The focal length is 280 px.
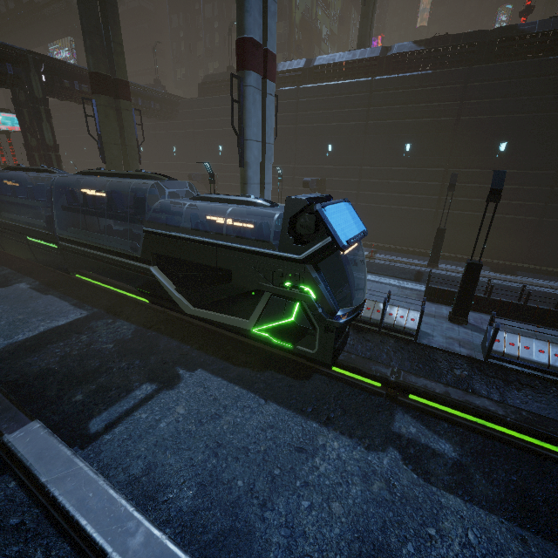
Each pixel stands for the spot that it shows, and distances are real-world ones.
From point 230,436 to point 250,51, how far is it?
1366 cm

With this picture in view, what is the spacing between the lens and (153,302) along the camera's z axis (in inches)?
477

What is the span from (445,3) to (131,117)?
7789 cm

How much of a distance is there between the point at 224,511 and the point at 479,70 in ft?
82.6

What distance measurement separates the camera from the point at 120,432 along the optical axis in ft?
23.6

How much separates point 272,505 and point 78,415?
5.78m

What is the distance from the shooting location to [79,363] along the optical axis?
9.67m

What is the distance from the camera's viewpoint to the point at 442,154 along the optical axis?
776 inches

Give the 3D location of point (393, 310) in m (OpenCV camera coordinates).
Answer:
(4.30, 1.19, 10.46)

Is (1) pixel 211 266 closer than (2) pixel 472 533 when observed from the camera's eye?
No

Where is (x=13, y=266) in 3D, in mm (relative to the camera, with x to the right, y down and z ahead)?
(-17530, -835, 18422)

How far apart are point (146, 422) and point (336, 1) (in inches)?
2213

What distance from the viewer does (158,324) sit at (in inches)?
481

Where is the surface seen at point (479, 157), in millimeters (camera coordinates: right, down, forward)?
(13458, -8181, 18766)

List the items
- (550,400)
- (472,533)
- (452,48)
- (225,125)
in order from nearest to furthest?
(472,533) → (550,400) → (452,48) → (225,125)

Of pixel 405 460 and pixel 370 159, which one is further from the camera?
pixel 370 159

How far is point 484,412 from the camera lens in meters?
7.34

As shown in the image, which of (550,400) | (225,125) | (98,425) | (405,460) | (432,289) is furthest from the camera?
(225,125)

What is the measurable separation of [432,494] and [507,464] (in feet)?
7.64

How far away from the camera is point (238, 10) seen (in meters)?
10.8

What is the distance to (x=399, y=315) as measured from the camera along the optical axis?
10.3 m

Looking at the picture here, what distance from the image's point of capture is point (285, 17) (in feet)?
105

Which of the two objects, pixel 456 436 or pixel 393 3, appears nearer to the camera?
pixel 456 436
